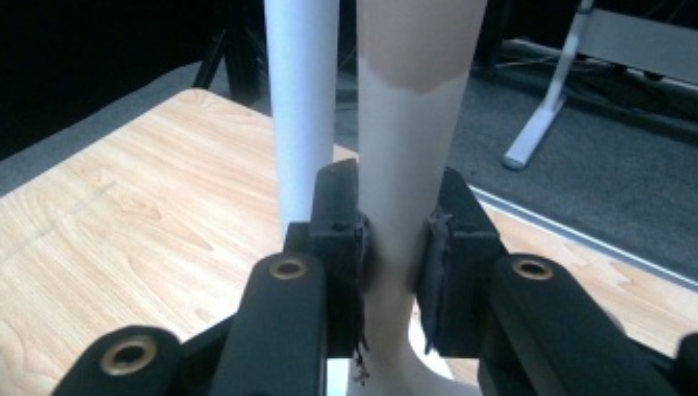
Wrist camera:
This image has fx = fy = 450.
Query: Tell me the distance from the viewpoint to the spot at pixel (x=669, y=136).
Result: approx. 5.4 ft
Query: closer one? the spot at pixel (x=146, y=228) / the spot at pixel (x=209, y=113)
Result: the spot at pixel (x=146, y=228)
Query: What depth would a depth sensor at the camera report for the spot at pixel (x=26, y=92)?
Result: approx. 4.2 ft
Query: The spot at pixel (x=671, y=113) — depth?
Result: approx. 5.7 ft
